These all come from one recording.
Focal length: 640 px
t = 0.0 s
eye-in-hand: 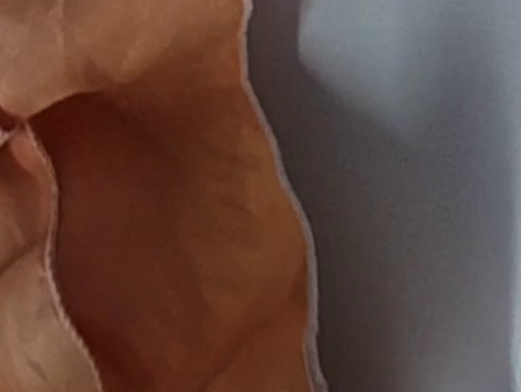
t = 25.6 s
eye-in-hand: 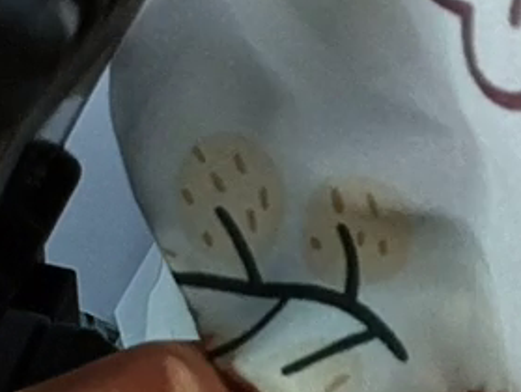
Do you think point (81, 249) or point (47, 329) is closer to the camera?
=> point (47, 329)
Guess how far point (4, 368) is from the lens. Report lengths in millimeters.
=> 99
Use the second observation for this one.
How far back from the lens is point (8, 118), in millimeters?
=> 38
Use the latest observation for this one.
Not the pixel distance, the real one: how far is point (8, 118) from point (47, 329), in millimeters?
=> 79
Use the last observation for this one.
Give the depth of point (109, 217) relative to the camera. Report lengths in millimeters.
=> 506
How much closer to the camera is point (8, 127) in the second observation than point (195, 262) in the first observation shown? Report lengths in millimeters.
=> 142
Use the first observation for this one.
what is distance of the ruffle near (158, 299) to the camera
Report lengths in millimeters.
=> 176
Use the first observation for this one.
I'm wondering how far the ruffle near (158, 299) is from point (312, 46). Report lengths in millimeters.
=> 113
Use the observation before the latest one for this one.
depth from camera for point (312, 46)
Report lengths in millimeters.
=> 234
